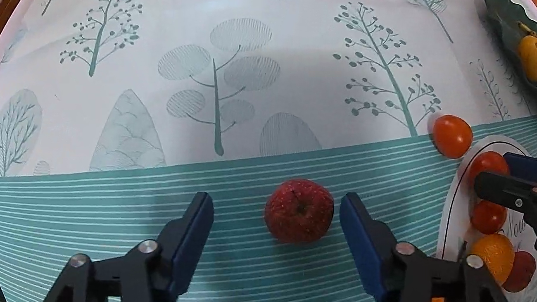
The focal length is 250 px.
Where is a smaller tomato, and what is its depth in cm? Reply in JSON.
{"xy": [452, 134], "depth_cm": 13.4}
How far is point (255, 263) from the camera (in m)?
0.121
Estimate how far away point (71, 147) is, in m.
0.133
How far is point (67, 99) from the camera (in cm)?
14.5
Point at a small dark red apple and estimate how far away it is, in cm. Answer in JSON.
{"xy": [298, 214], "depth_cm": 10.6}
